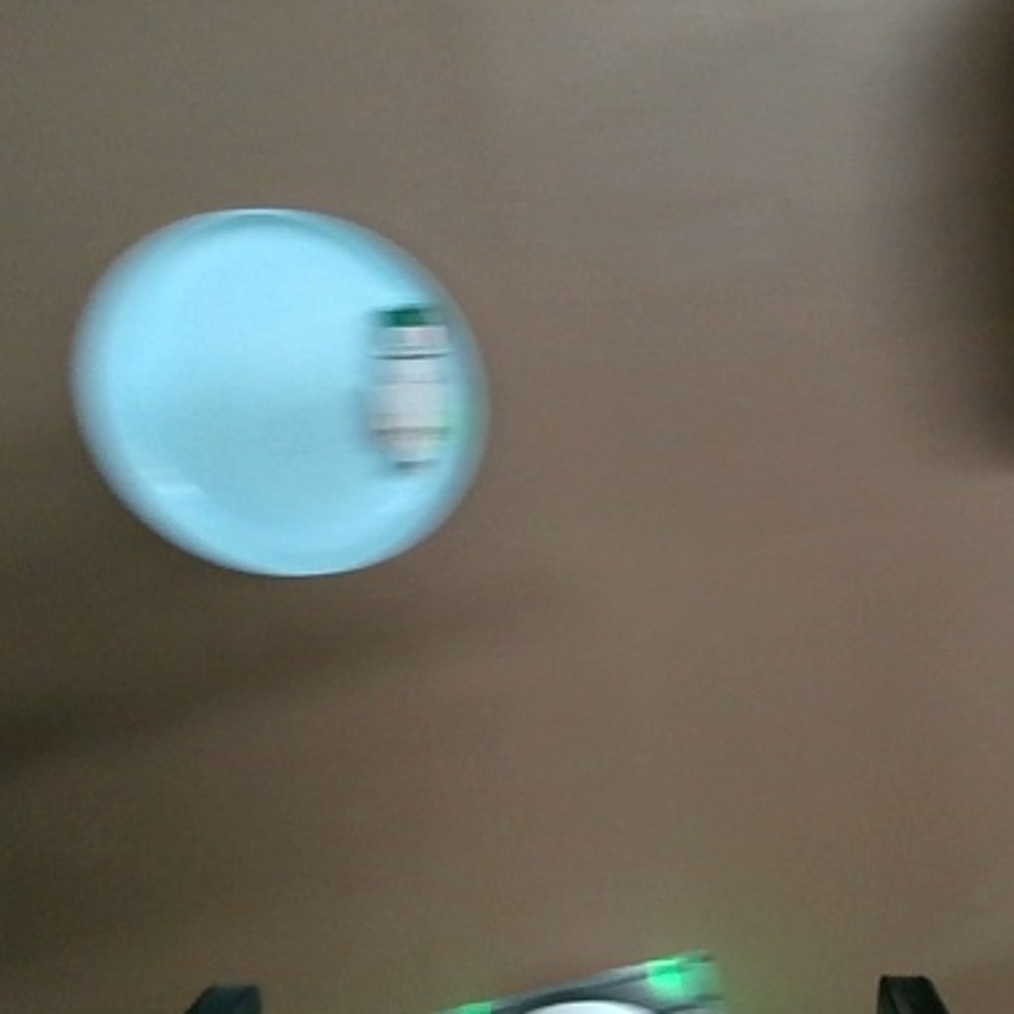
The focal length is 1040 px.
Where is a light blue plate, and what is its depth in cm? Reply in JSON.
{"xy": [223, 366], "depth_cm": 52.2}
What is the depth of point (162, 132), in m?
0.48
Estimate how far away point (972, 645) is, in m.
0.64
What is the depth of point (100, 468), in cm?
53.6
